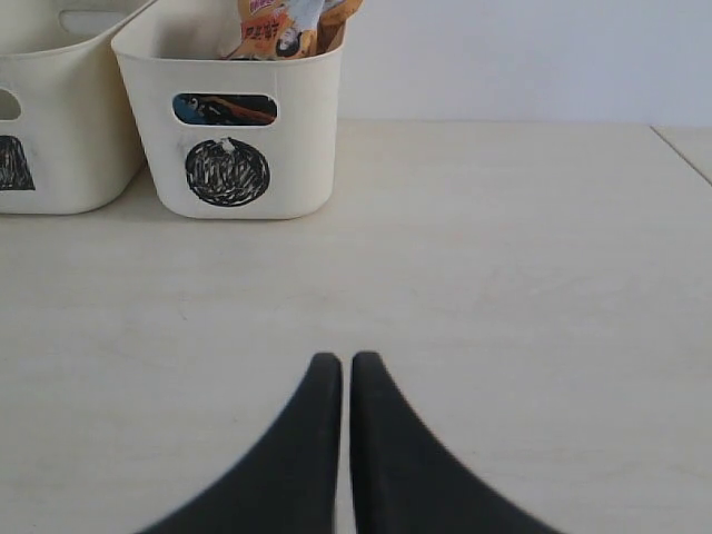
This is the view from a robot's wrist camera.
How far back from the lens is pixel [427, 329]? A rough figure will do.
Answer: roughly 38 centimeters
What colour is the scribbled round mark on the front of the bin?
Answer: Black
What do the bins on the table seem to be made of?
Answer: Plastic
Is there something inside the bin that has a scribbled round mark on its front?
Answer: Yes, there is at least one colourful package in it.
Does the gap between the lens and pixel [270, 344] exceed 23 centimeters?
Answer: yes
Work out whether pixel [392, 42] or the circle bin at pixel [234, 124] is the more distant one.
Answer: pixel [392, 42]
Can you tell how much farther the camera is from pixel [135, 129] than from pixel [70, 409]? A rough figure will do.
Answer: roughly 19 centimeters
